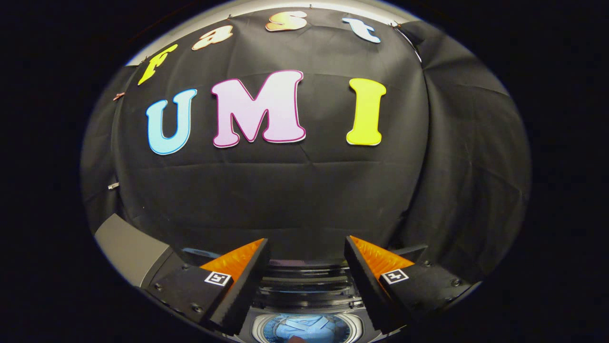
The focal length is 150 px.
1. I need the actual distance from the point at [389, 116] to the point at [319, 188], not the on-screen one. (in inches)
17.5 in
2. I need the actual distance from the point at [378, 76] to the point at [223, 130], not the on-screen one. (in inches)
26.2 in
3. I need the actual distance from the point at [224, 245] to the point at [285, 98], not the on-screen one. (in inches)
33.2 in
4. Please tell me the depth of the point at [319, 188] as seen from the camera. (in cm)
59.1 cm
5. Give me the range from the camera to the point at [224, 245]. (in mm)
641 mm
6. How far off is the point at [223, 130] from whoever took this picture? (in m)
0.489 m
